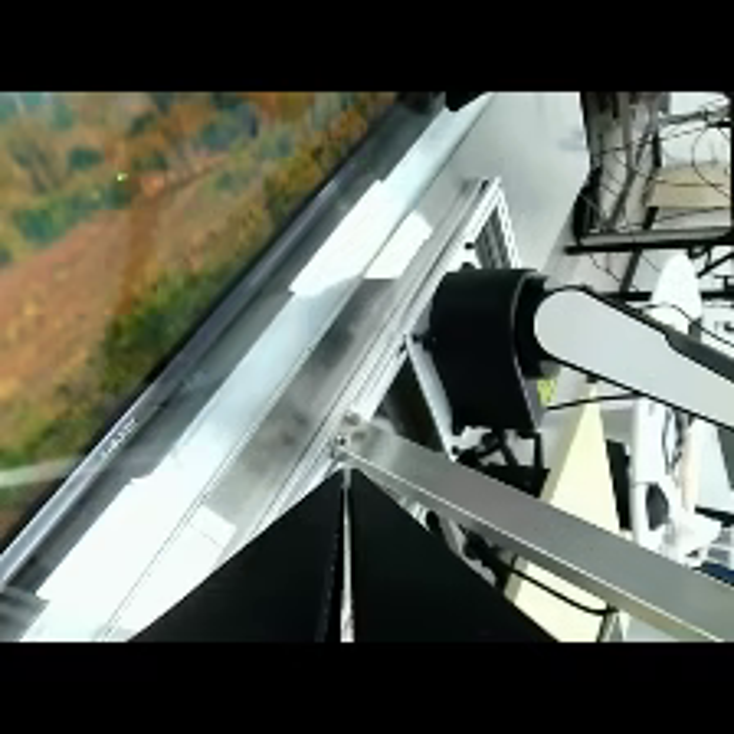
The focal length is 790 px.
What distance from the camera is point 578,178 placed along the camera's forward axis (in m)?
1.039

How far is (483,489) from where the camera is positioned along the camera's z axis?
460mm

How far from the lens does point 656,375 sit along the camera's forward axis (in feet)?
1.884

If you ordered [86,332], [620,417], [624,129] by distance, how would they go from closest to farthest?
[86,332]
[620,417]
[624,129]

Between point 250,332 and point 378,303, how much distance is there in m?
0.156

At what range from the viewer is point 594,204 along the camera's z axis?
11.487 feet

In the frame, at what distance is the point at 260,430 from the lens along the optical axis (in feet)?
1.629

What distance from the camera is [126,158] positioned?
1.366ft

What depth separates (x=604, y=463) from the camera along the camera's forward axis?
3.514ft

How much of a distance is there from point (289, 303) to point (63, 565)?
21.5 cm

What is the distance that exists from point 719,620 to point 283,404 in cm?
28.0

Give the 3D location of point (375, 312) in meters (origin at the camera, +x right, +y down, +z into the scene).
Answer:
(0.025, -0.052, 0.614)

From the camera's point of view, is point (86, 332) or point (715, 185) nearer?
point (86, 332)

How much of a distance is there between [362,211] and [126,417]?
0.254 m

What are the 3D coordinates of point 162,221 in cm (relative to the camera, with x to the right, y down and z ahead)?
(-10.1, -8.9, 44.0)

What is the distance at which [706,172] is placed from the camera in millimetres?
4113

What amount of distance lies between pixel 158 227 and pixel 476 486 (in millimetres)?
236

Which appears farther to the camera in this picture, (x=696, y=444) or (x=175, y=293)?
(x=696, y=444)

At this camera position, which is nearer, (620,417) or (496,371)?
(496,371)

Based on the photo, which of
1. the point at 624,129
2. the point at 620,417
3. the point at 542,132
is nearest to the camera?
the point at 542,132

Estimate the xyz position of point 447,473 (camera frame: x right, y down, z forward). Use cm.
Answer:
(6.4, 5.7, 47.9)

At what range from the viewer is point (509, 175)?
32.82 inches

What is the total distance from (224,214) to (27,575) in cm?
23.6
